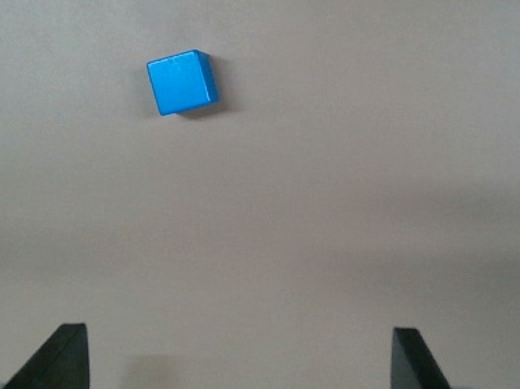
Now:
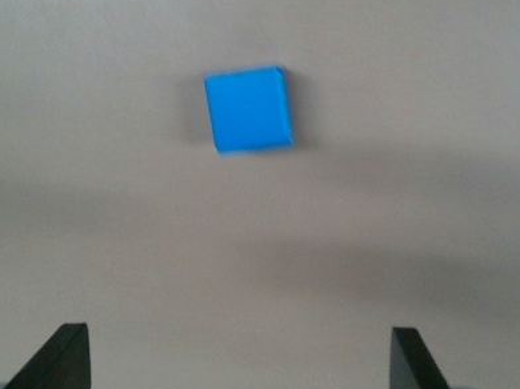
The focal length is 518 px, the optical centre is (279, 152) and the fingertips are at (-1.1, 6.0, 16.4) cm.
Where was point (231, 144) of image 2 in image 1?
[169, 108]
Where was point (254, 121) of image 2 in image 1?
[184, 88]
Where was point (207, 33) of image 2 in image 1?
[149, 35]
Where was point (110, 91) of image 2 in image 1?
[83, 85]
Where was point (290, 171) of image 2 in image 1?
[222, 128]
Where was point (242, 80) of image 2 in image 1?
[172, 61]
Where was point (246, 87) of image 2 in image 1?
[175, 65]
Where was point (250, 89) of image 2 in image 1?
[178, 66]
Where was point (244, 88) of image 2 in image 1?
[174, 66]
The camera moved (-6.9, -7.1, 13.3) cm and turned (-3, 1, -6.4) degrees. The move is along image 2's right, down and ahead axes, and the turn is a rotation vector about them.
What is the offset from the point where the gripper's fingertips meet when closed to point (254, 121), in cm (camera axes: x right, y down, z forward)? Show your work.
In image 1: (184, 88)
Lens distortion: small
Corrected for the turn = (184, 88) rotated by (3, -1, 6.4) degrees = (183, 49)
Shift in y = 49 − 121 = -72 px
Pixels from centre = 49 − 152 = -103 px
Depth = (focal length × move down − pixels from centre × move ahead) / shift = (518 × (-7.1) − (-103) × 13.3) / (-72) = (-3677.8 − (-1369.9)) / (-72) = -2307.9 / (-72) = 32.1 cm
Right of the camera = (x − centre x) × depth / focal length = (254 − 279) × 32.1 / 518 = -1.5 cm
Down from the camera = (y − centre y) × depth / focal length = (121 − 152) × 32.1 / 518 = -1.9 cm
Offset = (right, down, depth) − fingertips = (-1.5, -1.9, 32.1) − (-1.1, 6.0, 16.4) = (-0.4, -7.9, 15.7) cm
Is that point where the fingertips would close? no
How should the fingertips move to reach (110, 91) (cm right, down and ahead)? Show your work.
In image 1: (83, 85)
Lens distortion: small
Corrected for the turn = (83, 85) rotated by (3, -1, 6.4) degrees = (81, 34)
Shift in y = 34 − 91 = -57 px
Pixels from centre = 34 − 152 = -118 px
Depth = (focal length × move down − pixels from centre × move ahead) / shift = (518 × (-7.1) − (-118) × 13.3) / (-57) = (-3677.8 − (-1569.4)) / (-57) = -2108.4 / (-57) = 37.0 cm
Right of the camera = (x − centre x) × depth / focal length = (110 − 279) × 37.0 / 518 = -12.1 cm
Down from the camera = (y − centre y) × depth / focal length = (91 − 152) × 37.0 / 518 = -4.4 cm
Offset = (right, down, depth) − fingertips = (-12.1, -4.4, 37.0) − (-1.1, 6.0, 16.4) = (-11.0, -10.4, 20.6) cm
Is that point where the fingertips would close? no
